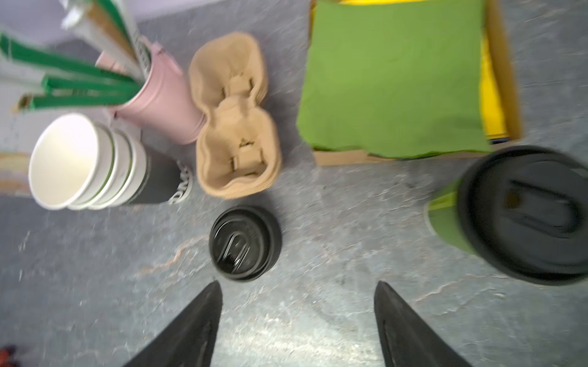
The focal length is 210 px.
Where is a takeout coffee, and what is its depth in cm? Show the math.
Location: (515, 216)
Edges: (507, 148), (507, 274)
Apparent span = 274 - 148 = 126 px
Real span ≈ 8.3 cm
Distance = focal length × real span / apparent span = 210 × 8.3 / 126 = 13.8 cm
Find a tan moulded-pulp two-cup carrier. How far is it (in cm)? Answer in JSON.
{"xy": [235, 127], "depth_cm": 27.7}
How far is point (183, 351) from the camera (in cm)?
7.1
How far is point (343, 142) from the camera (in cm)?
23.6
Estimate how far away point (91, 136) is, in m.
0.200
